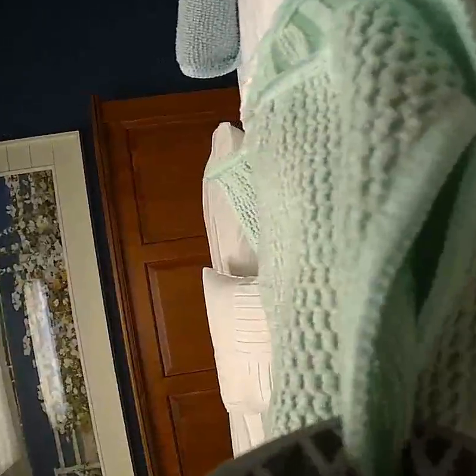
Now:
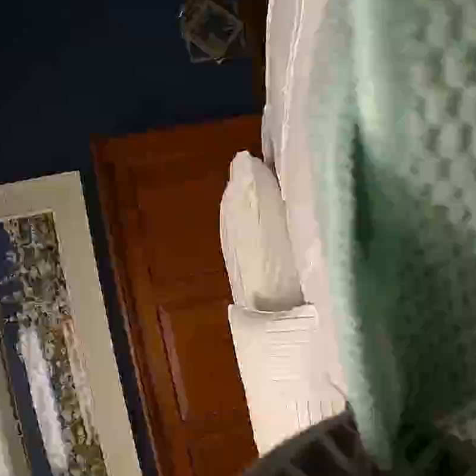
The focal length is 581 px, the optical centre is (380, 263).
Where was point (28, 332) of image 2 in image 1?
[24, 284]
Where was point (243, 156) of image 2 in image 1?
[225, 126]
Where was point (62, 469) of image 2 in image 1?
[49, 415]
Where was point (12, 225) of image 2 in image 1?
[13, 180]
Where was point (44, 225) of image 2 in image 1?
[43, 181]
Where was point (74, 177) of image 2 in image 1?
[73, 137]
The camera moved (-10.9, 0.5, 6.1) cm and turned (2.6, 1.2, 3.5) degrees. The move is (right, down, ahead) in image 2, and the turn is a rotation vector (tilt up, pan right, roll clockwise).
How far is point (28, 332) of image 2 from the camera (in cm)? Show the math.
Same point in image 1: (24, 284)
Lens distortion: too large to triangulate
Depth ≈ 195.5 cm
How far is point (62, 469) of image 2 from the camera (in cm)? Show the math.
Same point in image 1: (49, 415)
Lens distortion: too large to triangulate
Depth ≈ 196.6 cm
